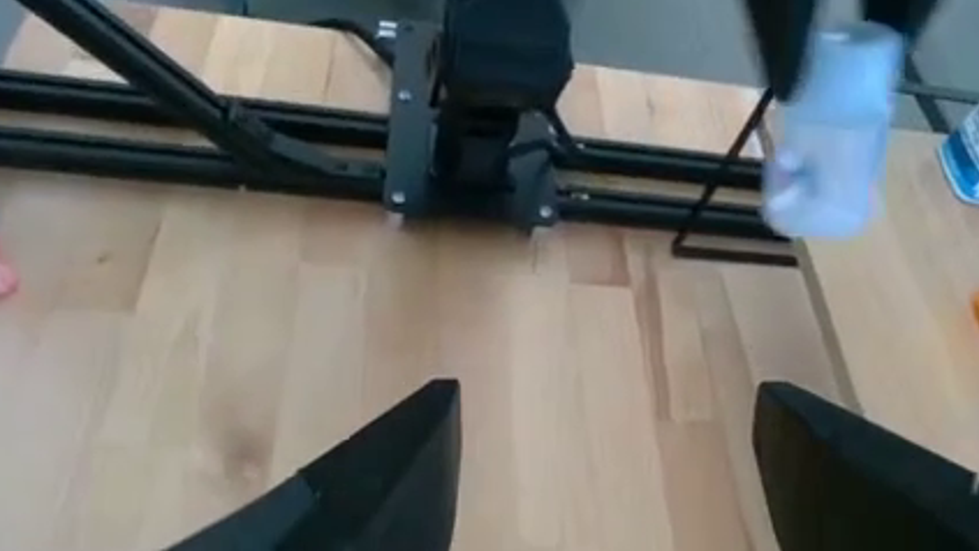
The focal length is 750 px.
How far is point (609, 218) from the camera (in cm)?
58.6
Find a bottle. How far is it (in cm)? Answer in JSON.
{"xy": [811, 177], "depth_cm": 22.4}
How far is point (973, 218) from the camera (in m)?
0.448
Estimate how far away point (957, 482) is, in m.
0.073
